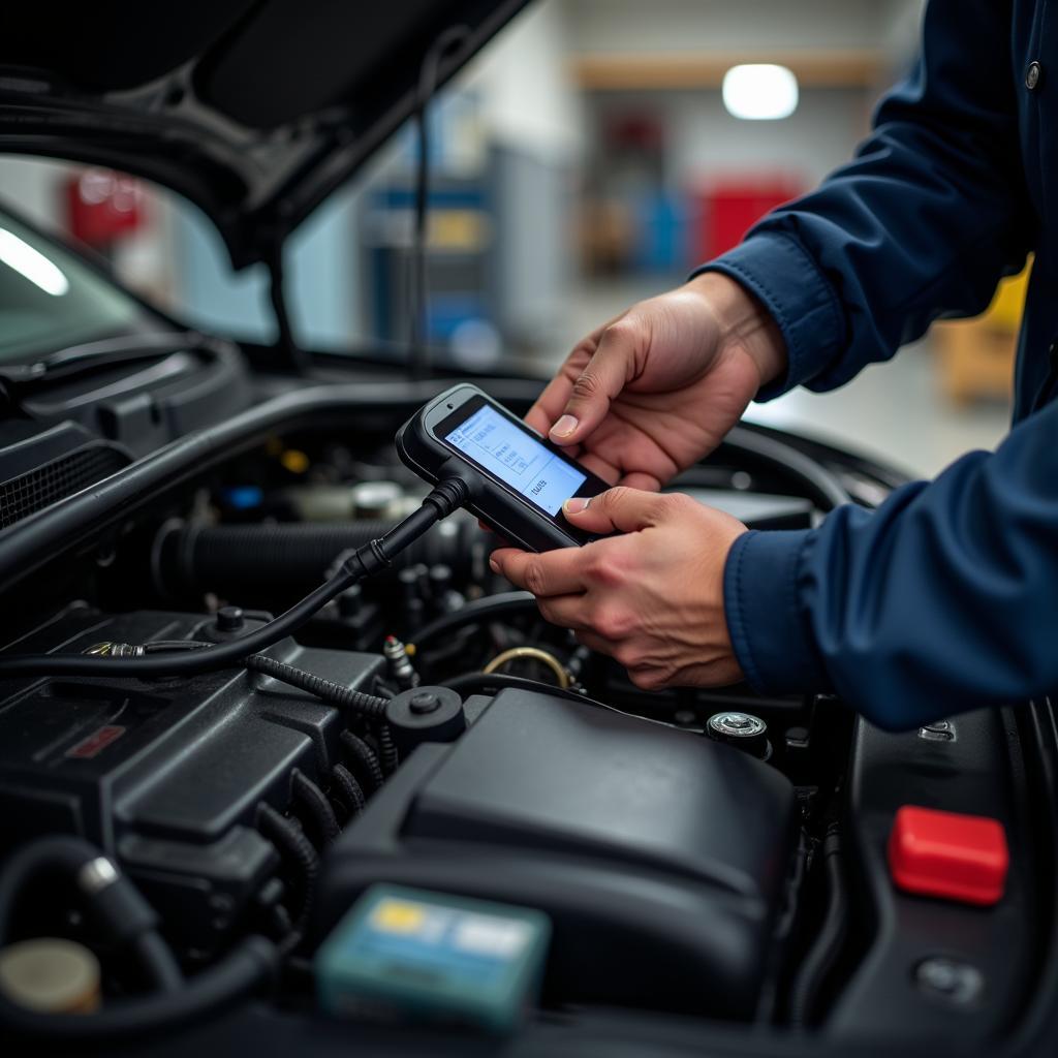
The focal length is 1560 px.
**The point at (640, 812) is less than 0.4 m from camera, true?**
Nope

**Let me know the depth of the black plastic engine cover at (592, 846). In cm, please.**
79

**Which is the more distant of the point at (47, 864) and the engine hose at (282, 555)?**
engine hose at (282, 555)

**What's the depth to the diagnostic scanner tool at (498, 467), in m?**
1.04

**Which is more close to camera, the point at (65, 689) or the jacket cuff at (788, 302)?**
point at (65, 689)

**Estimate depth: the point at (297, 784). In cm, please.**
90

